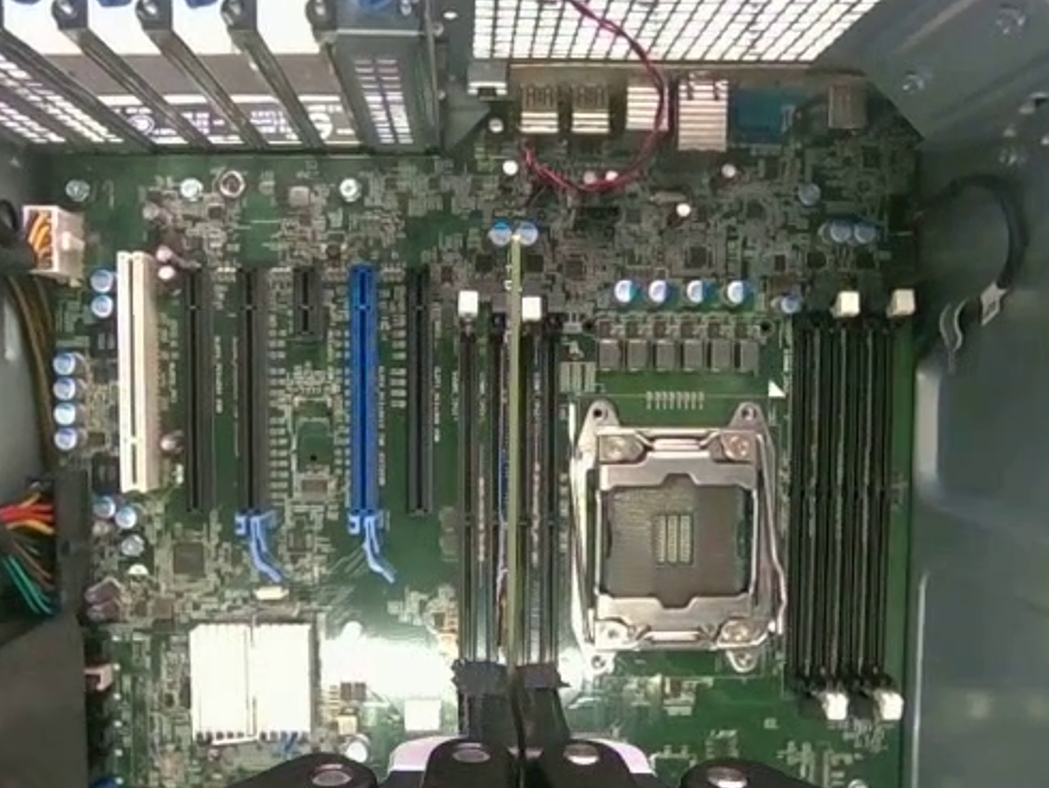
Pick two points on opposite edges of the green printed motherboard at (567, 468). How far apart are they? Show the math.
True span ~ 30.6 cm
Opposite edges: (94, 478), (907, 462)
Apparent span = sqrt((907 - 94)**2 + (478 - 462)**2) = 813 px
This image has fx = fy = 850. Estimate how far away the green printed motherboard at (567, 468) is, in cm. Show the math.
Distance from the camera = focal length * true span / apparent span = 850 * 30.6 / 813 = 32.0 cm
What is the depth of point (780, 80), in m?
0.287
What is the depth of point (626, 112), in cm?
29.0
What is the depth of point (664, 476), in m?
0.313
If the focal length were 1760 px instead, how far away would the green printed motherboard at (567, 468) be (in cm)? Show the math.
Distance from the camera = focal length * true span / apparent span = 1760 * 30.6 / 813 = 66.2 cm
